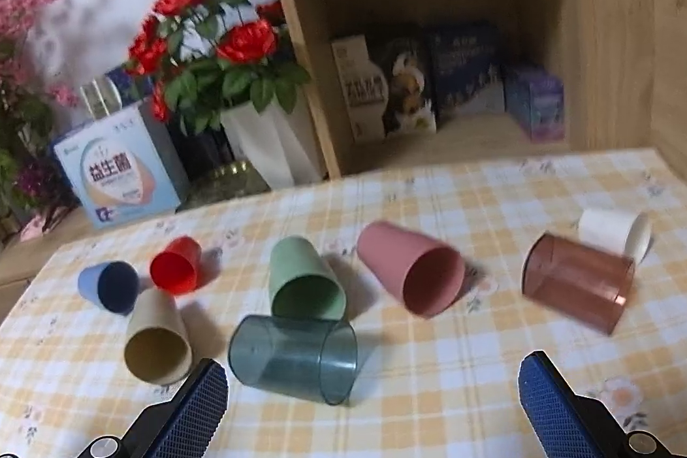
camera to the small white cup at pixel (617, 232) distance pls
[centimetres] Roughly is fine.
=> Close to 34 cm.
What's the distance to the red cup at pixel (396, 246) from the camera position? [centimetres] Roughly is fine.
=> About 37 cm from the camera.
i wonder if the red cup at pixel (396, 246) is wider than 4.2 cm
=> Yep.
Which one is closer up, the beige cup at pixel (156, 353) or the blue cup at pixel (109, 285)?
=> The beige cup is closest.
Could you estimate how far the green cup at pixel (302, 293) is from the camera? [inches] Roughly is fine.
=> That's 17 in.
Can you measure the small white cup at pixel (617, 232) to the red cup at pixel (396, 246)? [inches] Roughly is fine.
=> ~9 in
